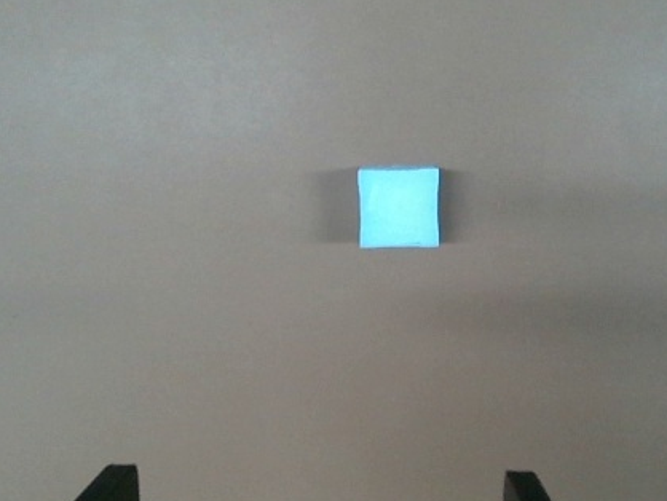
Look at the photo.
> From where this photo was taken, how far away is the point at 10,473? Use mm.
Depth: 596 millimetres.
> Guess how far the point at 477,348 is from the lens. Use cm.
Looks like 54.2 centimetres.
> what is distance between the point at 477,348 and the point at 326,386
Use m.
0.141 metres
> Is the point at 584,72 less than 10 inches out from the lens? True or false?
False.
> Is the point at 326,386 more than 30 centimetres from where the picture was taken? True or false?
True.
